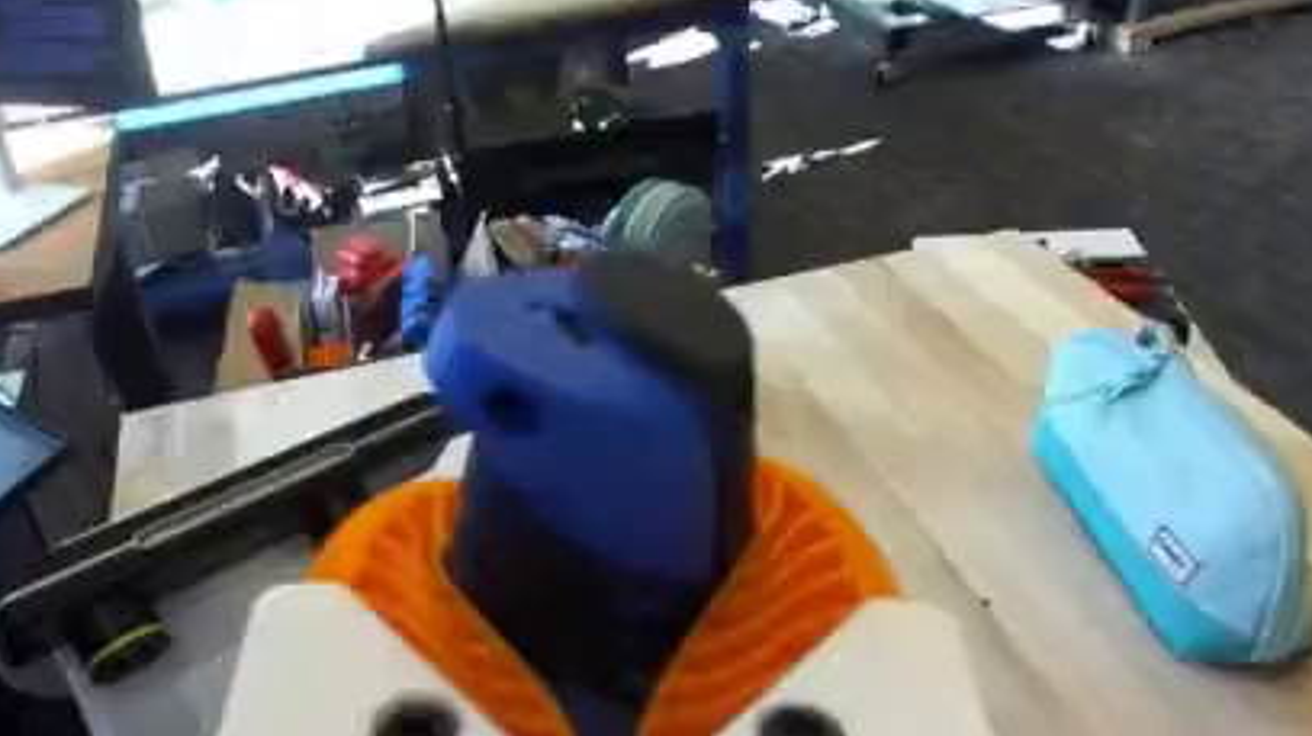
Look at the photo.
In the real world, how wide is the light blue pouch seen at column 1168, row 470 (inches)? Looks like 4.0in.
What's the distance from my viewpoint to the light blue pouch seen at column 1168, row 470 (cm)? 63.8cm, roughly.
